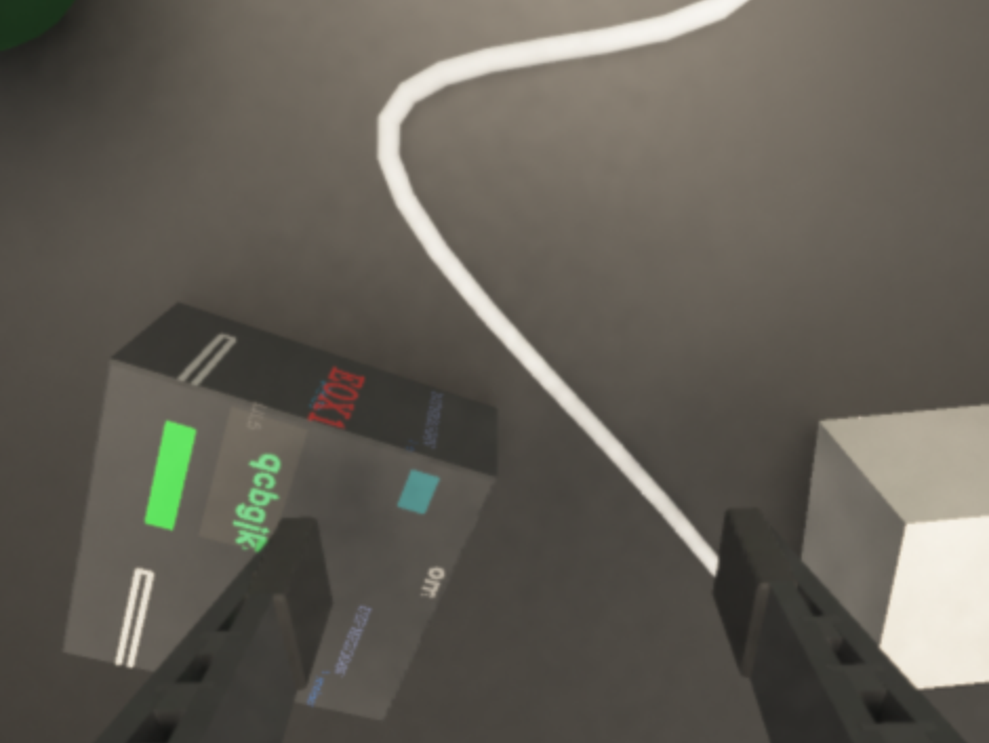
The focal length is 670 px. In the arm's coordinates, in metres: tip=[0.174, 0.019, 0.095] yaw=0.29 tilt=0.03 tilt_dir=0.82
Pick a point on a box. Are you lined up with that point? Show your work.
Box: pixel (255, 457)
Spot straight below the gripper: (513, 359)
Gap right in the picture ≈ -0.056 m
Gap up in the picture ≈ -0.005 m
Picture right, in the arm's axes = (cos(yaw), sin(yaw)) = (cos(0.29), sin(0.29)) = (0.958, 0.286)
Picture up, in the arm's axes = (-sin(yaw), cos(yaw)) = (-0.286, 0.958)
Move = gap right × picture right + gap up × picture up = -0.056 × (0.958, 0.286) + (-0.005) × (-0.286, 0.958) = (-0.052, -0.021) m
Goal = tip + move = (0.174, 0.019) + (-0.052, -0.021) = (0.122, -0.002) m
Length of the move = √((-0.052)² + (-0.021)²) = 0.056 m
Lined up (within 0.02 m)? 0.056 ≥ 0.02, so no
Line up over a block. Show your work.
Block: pixel (954, 537)
Spot straight below the gripper: (513, 359)
Gap right in the picture ≈ 0.096 m
Gap up in the picture ≈ -0.025 m
Picture right, in the arm's axes = (cos(yaw), sin(yaw)) = (cos(0.29), sin(0.29)) = (0.958, 0.286)
Picture up, in the arm's axes = (-sin(yaw), cos(yaw)) = (-0.286, 0.958)
Move = gap right × picture right + gap up × picture up = 0.096 × (0.958, 0.286) + (-0.025) × (-0.286, 0.958) = (0.099, 0.004) m
Goal = tip + move = (0.174, 0.019) + (0.099, 0.004) = (0.273, 0.023) m
Length of the move = √(0.099² + 0.004²) = 0.099 m
Lined up already (within 0.02 m)? 0.099 ≥ 0.02, so no
